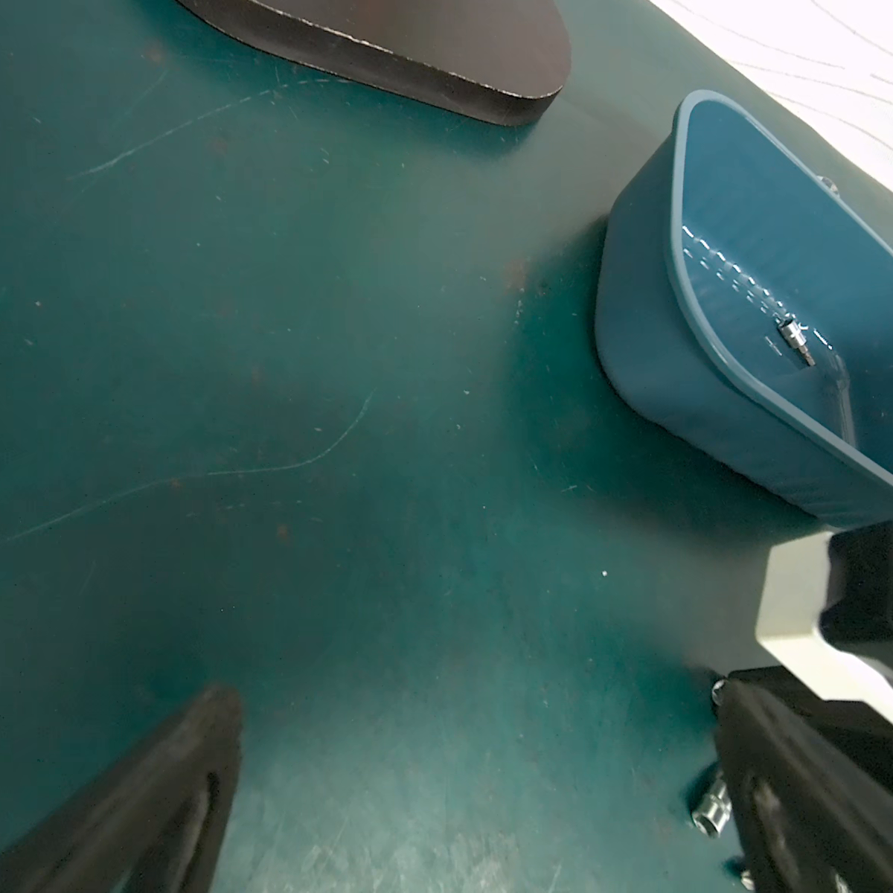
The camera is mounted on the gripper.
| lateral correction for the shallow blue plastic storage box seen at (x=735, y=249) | Right. |
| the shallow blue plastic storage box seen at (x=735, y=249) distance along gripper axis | 10.4 in. |
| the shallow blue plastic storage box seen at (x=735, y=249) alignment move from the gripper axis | Right 6.2 in and up 1.7 in. |
